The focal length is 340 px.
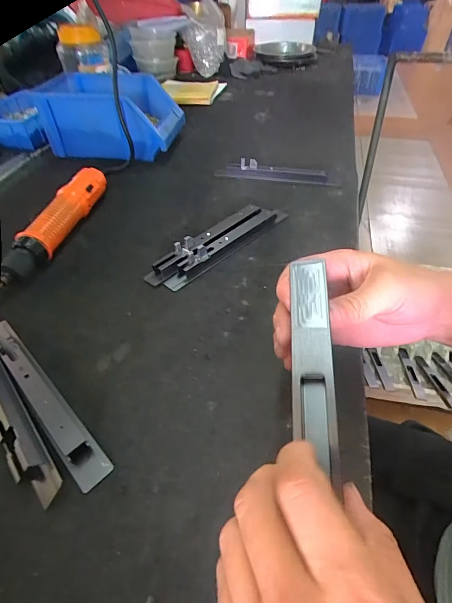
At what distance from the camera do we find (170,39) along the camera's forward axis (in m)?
0.903

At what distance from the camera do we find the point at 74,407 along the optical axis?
0.985 ft

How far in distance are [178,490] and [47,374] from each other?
0.546 ft

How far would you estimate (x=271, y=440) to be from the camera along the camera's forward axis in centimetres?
27.9

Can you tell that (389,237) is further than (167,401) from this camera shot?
Yes

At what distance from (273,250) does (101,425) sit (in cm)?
29.0

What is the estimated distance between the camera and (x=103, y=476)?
0.859 feet

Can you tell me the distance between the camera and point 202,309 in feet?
1.254

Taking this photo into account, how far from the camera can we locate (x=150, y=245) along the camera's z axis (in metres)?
0.470

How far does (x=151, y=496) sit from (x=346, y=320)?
0.192m

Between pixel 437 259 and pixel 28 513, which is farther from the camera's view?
pixel 437 259

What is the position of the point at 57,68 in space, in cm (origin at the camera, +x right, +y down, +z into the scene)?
(-40.3, -55.5, 81.5)

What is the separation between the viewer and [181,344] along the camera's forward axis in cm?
35.0

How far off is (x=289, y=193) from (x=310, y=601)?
52.0 cm

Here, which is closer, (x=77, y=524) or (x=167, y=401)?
(x=77, y=524)

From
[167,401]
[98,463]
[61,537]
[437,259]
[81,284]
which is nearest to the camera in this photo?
[61,537]

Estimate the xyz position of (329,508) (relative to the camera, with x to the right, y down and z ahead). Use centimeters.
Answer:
(4.2, 8.4, 13.8)

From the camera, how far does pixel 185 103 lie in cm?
85.3

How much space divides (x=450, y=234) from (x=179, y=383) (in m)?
1.765

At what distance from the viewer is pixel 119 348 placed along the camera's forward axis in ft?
1.140

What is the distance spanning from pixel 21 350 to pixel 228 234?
27.0 cm

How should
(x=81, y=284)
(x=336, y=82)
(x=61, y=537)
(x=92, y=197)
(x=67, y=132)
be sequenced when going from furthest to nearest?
1. (x=336, y=82)
2. (x=67, y=132)
3. (x=92, y=197)
4. (x=81, y=284)
5. (x=61, y=537)

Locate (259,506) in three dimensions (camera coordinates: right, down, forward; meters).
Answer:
(0.015, 0.094, 0.156)
